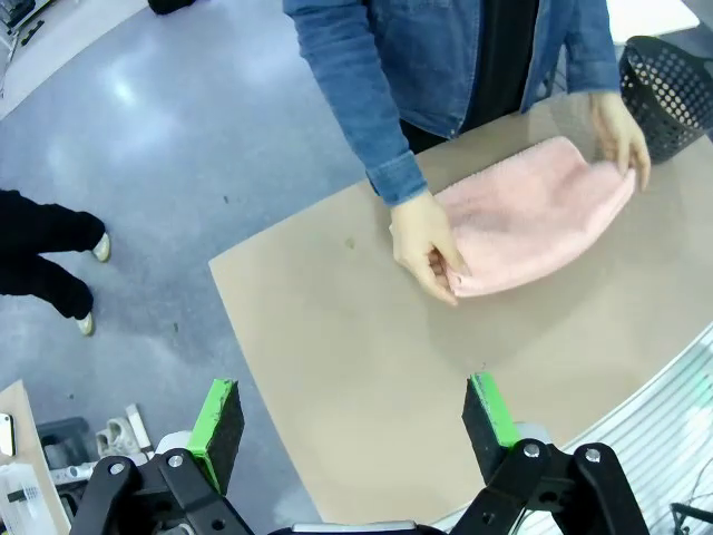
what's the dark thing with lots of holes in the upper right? a plastic basket
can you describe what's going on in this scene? a person in a denim jacket is handling a pink cloth on a tan tabletop, with open black and green grippers in the foreground. someone else in dark pants is standing off to the left on a shiny grey floor. there's also a dark basket with holes near the upper right.
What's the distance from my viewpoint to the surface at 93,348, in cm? 167.6 cm
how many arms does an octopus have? an octopus has eight arms.
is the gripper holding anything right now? no, the black and green gripper jaws are open and empty.
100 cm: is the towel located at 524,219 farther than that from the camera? no
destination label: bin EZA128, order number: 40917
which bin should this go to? EZA128
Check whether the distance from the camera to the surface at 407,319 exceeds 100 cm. no
